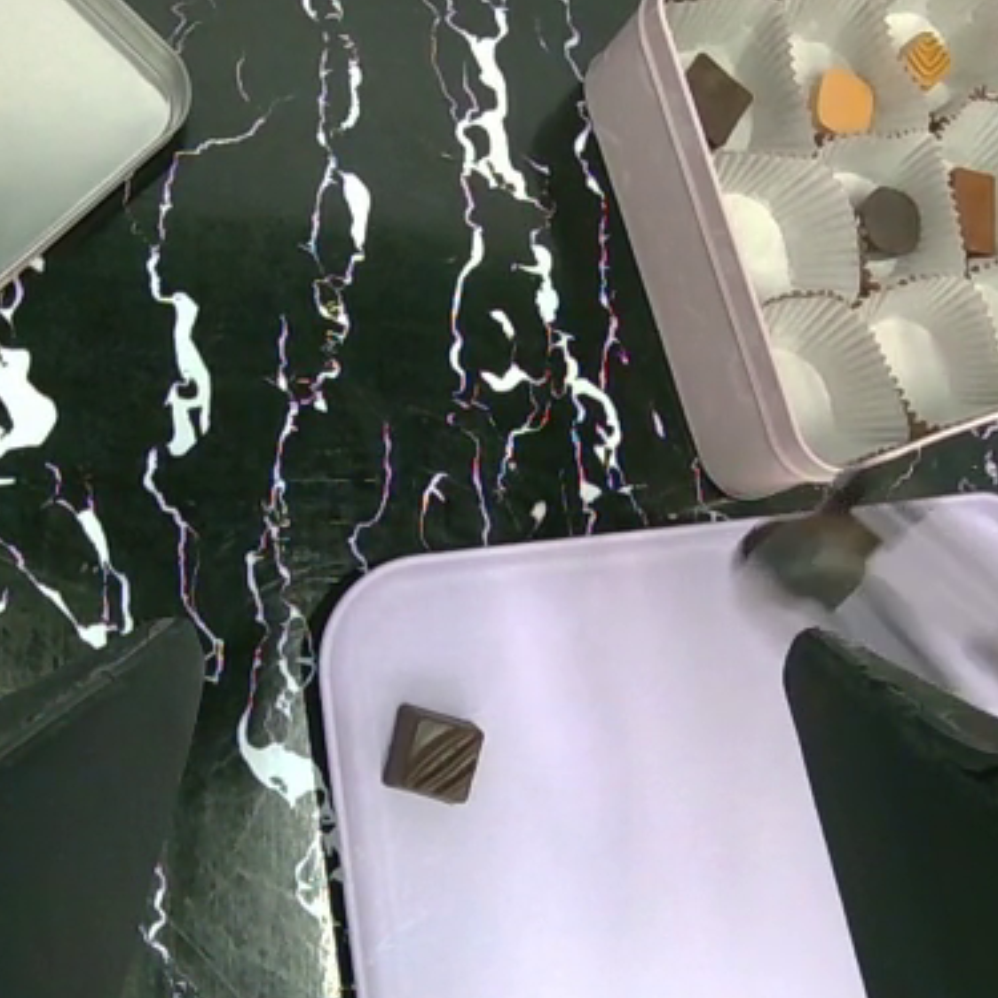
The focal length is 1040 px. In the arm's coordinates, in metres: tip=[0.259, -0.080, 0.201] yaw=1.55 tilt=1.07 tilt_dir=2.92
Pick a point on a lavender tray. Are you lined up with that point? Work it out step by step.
Lavender tray: at (717, 964)
Where the gripper would land if lowered vertically: (281, 675)
Offset right in the picture: about 0.157 m
Offset up in the picture: about -0.099 m
Picture right, in the arm's axes = (cos(yaw), sin(yaw)) = (cos(1.55), sin(1.55)) = (0.021, 1.000)
Picture up, in the arm's axes = (-sin(yaw), cos(yaw)) = (-1.000, 0.021)
Move = offset right * picture right + offset up * picture up = 0.157 * (0.021, 1.000) + (-0.099) * (-1.000, 0.021) = (0.102, 0.155) m
Target = tip + move = (0.259, -0.080) + (0.102, 0.155) = (0.361, 0.075) m
Distance to move = sqrt(0.102^2 + 0.155^2) = 0.186 m
Lined up (within 0.02 m)? 0.186 >= 0.02, so no
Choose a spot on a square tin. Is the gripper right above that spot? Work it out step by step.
Square tin: at (695, 272)
Where the gripper would land if lowered vertically: (281, 675)
Offset right in the picture: about 0.130 m
Offset up in the picture: about 0.141 m
Picture right, in the arm's axes = (cos(yaw), sin(yaw)) = (cos(1.55), sin(1.55)) = (0.021, 1.000)
Picture up, in the arm's axes = (-sin(yaw), cos(yaw)) = (-1.000, 0.021)
Move = offset right * picture right + offset up * picture up = 0.130 * (0.021, 1.000) + 0.141 * (-1.000, 0.021) = (-0.138, 0.133) m
Target = tip + move = (0.259, -0.080) + (-0.138, 0.133) = (0.121, 0.053) m
Distance to move = sqrt((-0.138)^2 + 0.133^2) = 0.192 m
Lined up (within 0.02 m)? 0.192 >= 0.02, so no
